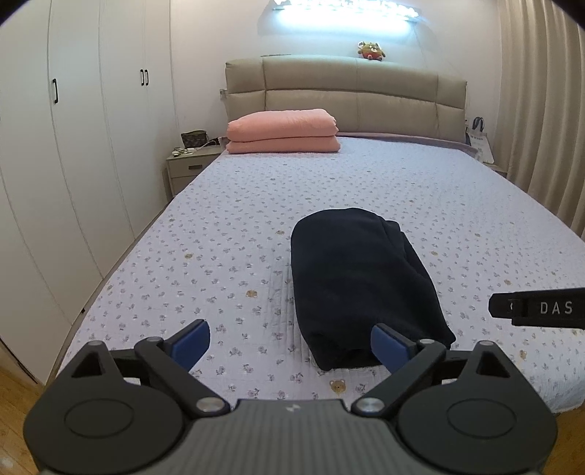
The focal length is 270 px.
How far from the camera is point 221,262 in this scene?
613mm

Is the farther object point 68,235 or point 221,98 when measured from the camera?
point 221,98

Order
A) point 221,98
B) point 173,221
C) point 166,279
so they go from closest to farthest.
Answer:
point 166,279
point 173,221
point 221,98

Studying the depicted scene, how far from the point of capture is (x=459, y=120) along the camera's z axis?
171.8 cm

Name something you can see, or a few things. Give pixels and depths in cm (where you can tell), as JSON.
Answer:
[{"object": "padded headboard", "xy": [347, 95], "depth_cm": 172.7}, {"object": "plush toy", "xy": [371, 50], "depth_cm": 161.0}, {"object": "flowered bedspread", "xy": [227, 234], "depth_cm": 70.9}, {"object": "dark navy garment", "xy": [362, 278]}]

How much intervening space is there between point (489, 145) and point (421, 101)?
82.0 cm

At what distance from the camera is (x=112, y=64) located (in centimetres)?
100.3

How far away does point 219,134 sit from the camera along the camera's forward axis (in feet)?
6.861

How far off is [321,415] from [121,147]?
1.744m

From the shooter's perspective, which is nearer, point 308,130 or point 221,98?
point 308,130

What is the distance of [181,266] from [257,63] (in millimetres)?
1746

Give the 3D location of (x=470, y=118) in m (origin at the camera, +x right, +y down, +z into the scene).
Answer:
(1.625, -1.263, 1.868)

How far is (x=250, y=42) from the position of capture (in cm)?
163.2

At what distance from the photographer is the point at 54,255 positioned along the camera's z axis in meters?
0.894

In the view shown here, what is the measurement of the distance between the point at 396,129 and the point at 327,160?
1.000m

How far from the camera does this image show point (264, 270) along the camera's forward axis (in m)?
0.579

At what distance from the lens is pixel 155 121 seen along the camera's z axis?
161.6 cm

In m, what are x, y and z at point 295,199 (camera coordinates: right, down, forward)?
(0.016, -0.186, 0.870)
